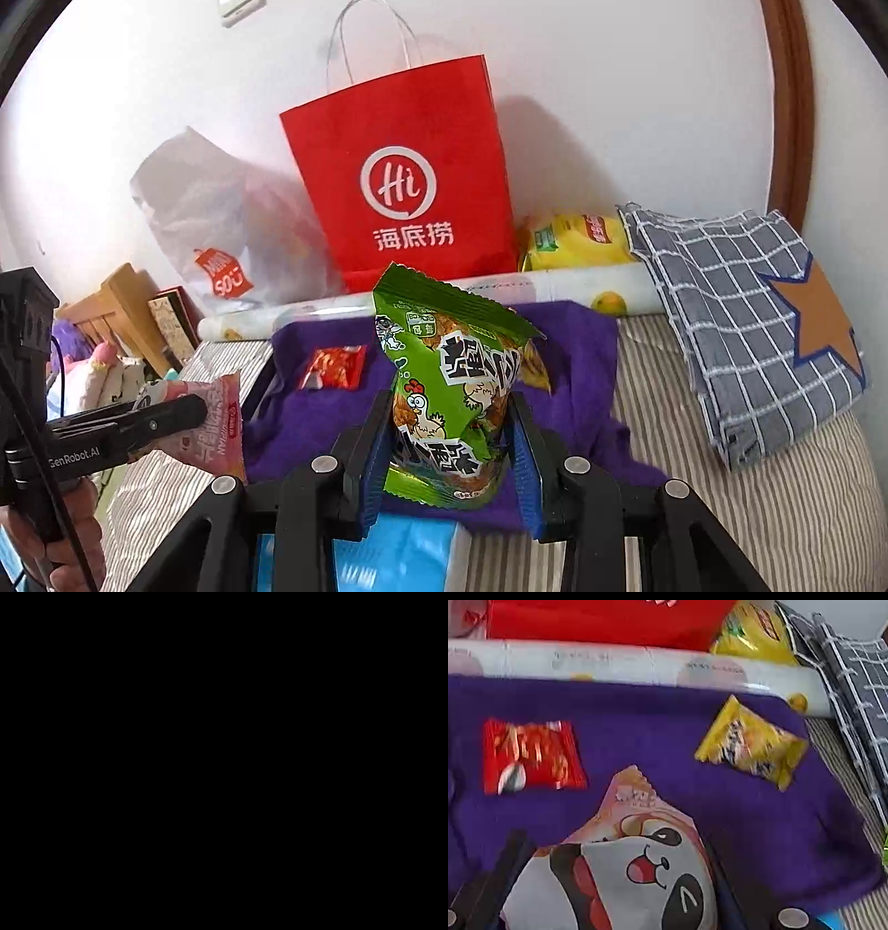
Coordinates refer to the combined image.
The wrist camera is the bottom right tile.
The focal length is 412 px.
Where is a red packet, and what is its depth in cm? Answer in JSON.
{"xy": [530, 756], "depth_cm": 26.2}
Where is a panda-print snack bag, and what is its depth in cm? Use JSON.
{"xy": [623, 912], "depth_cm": 7.8}
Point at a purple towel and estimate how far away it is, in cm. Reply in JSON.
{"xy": [662, 739], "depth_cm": 34.1}
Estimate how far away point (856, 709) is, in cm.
39.5
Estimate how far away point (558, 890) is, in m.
0.081
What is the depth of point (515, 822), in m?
0.251
